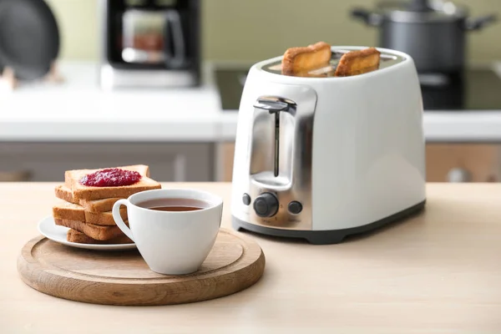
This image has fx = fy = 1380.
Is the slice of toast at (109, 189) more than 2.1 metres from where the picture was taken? no
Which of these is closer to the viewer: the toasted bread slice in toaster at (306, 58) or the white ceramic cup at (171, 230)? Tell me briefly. The white ceramic cup.
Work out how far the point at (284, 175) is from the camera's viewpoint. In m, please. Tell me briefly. Looks like 1.55 metres.
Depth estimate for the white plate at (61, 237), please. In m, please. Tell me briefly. 1.49 metres from the camera.
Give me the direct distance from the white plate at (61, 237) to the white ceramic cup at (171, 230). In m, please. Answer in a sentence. It's about 0.18 metres.
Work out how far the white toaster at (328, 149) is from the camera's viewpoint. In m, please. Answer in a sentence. I'd estimate 1.53 metres.
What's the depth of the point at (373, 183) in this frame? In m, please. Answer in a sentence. Its depth is about 1.57 metres.
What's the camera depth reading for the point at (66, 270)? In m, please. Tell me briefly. 1.40 metres or so.
